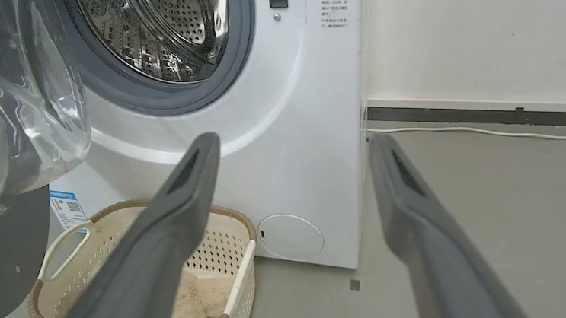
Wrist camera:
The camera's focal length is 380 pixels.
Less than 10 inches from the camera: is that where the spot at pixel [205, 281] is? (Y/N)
N
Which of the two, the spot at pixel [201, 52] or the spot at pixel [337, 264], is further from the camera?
For the spot at pixel [201, 52] versus the spot at pixel [337, 264], the deeper object is the spot at pixel [201, 52].
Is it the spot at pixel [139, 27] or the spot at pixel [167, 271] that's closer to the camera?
Of the spot at pixel [139, 27] and the spot at pixel [167, 271], the lower depth value goes to the spot at pixel [167, 271].
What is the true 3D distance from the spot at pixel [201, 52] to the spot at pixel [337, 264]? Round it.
From the spot at pixel [201, 52] to the spot at pixel [337, 264] it is 22 inches.
